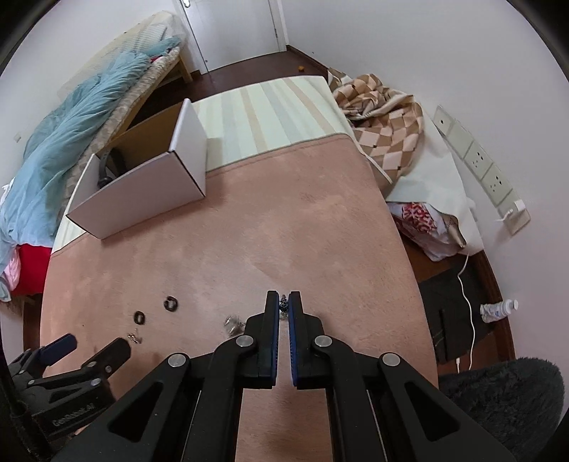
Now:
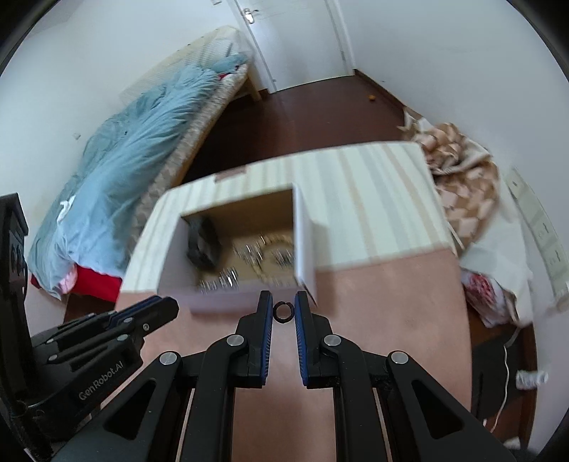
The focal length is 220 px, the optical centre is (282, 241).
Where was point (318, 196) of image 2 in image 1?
[217, 120]
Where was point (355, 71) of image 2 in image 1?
[287, 47]
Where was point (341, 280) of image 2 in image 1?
[231, 174]
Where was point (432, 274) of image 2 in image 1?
[328, 156]
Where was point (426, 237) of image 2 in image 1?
[320, 132]
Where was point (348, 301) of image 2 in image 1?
[237, 189]
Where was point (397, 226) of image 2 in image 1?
[290, 126]
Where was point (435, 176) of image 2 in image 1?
[355, 121]
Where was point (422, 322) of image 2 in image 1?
[321, 196]
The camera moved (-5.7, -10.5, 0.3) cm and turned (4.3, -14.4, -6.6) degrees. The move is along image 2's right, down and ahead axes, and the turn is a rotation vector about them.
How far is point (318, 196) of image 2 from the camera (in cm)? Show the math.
Same point in image 1: (217, 120)
Lens distortion: too large to triangulate
Estimated depth ~ 32.2 cm
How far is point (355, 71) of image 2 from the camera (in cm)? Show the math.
Same point in image 1: (287, 47)
Lens distortion: too large to triangulate
Estimated depth ~ 171.0 cm
